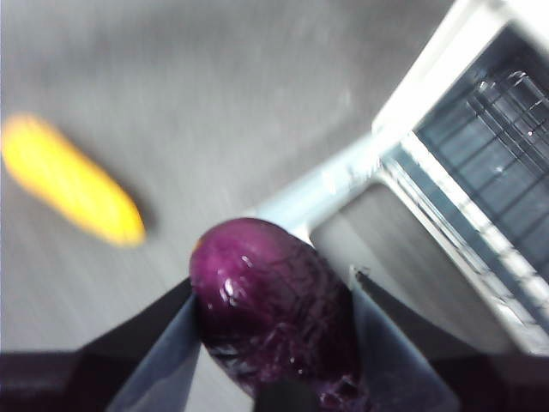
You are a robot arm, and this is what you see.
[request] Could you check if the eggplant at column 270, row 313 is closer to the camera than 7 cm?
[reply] no
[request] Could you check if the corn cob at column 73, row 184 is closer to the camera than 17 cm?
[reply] no
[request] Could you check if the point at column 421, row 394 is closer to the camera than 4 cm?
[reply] no
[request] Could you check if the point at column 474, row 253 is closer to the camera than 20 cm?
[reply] no
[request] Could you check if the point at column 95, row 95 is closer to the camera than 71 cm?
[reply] yes
